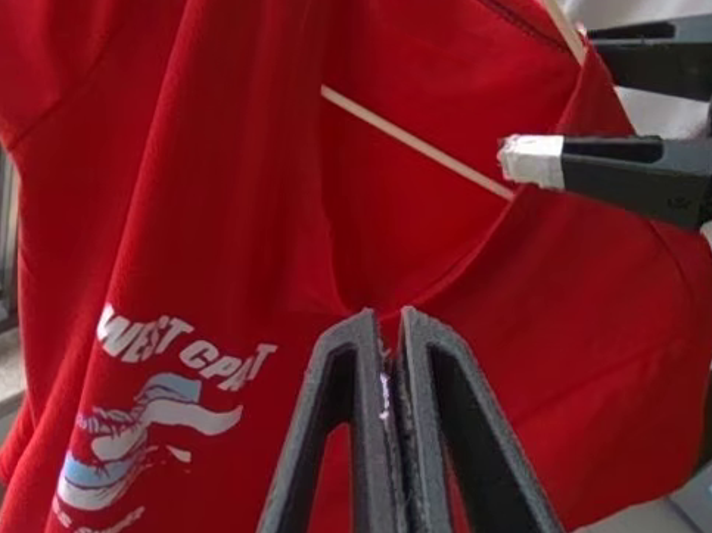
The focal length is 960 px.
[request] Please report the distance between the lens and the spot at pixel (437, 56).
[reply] About 37.8 centimeters.
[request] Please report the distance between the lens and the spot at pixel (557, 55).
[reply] About 37.4 centimeters.
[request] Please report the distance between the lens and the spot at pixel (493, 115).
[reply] About 38.3 centimeters.
